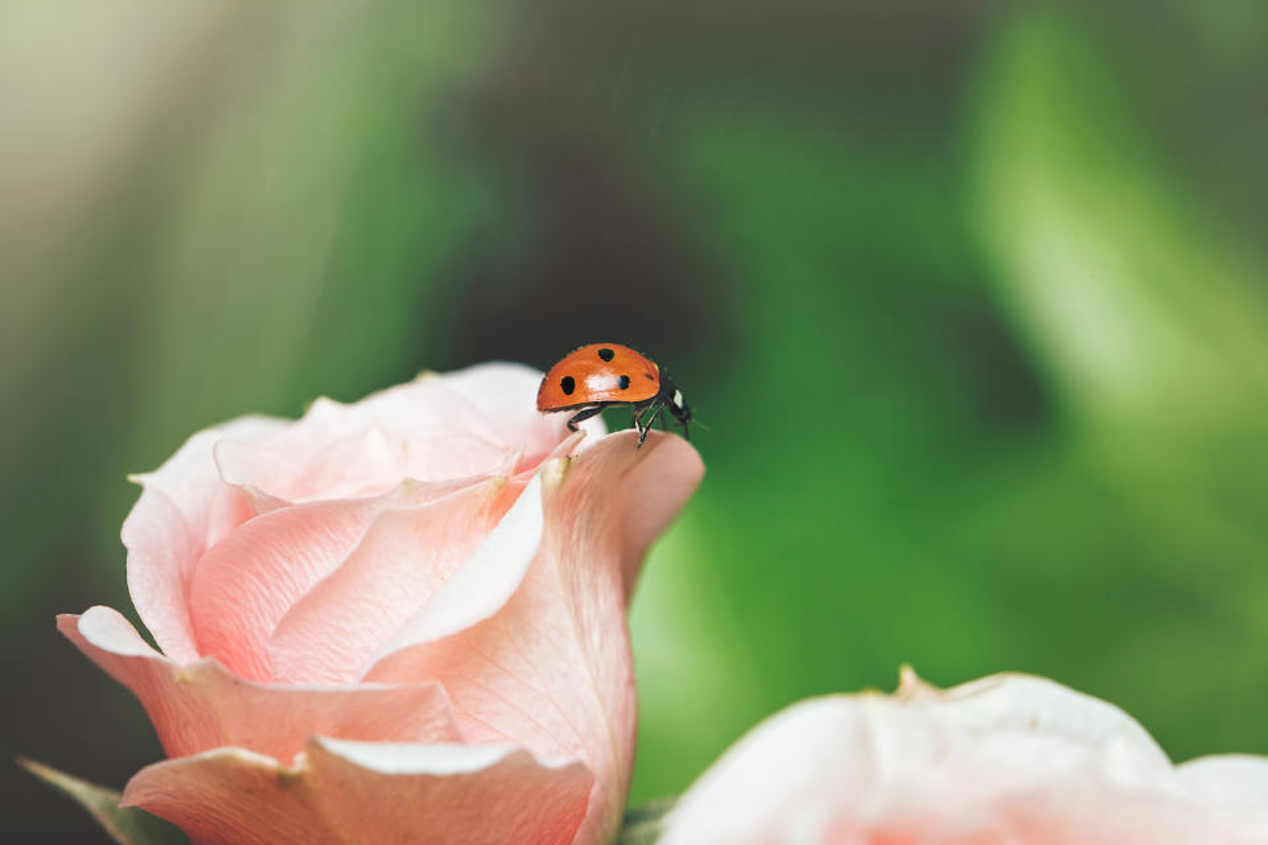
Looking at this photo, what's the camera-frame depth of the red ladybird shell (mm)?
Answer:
75 millimeters
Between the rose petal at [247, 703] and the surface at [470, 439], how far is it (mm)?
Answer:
18 millimeters
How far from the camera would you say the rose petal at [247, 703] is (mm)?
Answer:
60 millimeters
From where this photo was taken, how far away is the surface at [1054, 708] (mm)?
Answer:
54 millimeters
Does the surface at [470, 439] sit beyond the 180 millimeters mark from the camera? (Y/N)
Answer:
N
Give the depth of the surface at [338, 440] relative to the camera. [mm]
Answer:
73 millimeters
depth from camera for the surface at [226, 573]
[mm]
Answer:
66 millimeters
